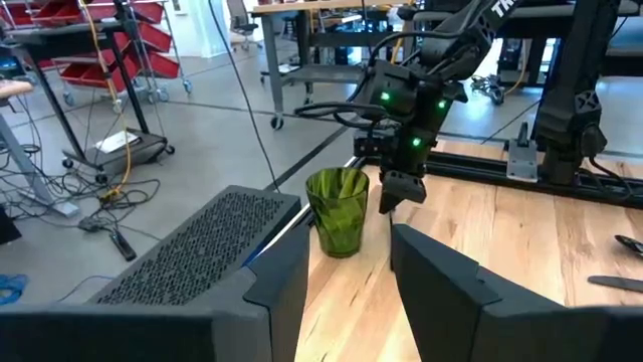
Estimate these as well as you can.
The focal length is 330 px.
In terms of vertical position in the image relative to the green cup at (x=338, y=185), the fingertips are further down.
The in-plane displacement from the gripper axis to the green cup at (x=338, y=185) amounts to 0.01 metres to the right and 0.11 metres down.
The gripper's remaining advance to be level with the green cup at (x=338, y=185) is 0.37 metres.
